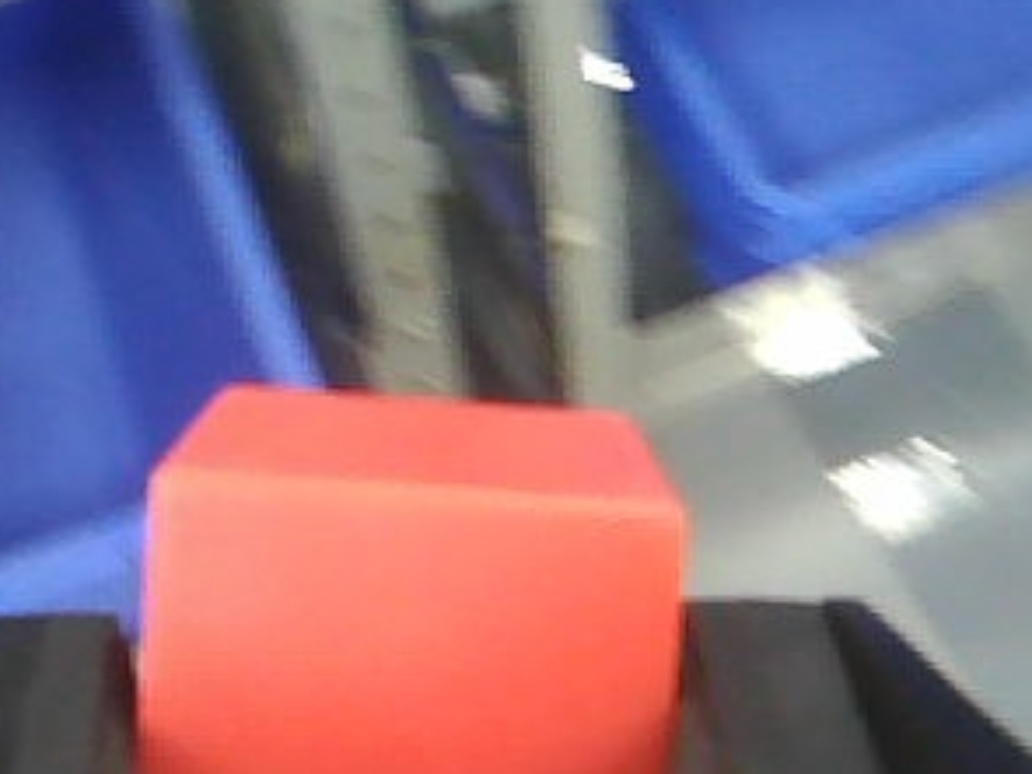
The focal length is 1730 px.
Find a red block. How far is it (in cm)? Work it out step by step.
Location: (414, 597)
Edges: (141, 684), (672, 722)
Size in pixels = √((672 - 141)² + (722 - 684)²) = 532 px
Actual size ≈ 3.1 cm
Depth = focal length · actual size / size in pixels = 1730 · 3.1 / 532 = 10.1 cm
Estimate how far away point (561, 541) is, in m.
0.10
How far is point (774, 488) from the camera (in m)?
1.29
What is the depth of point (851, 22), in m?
1.21
